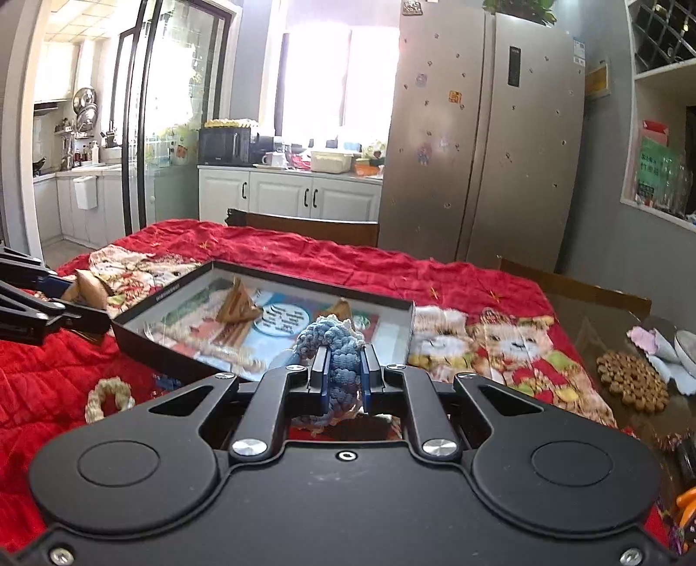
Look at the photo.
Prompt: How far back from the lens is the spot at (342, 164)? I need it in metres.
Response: 1.962 metres

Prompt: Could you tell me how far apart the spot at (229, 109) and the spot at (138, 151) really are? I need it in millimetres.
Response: 931 millimetres

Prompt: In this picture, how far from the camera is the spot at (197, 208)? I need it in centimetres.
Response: 232.2 centimetres

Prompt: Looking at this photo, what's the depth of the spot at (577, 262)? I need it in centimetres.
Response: 121.8 centimetres

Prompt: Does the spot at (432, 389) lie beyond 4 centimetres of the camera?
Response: yep

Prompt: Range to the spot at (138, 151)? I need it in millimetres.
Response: 1626 millimetres

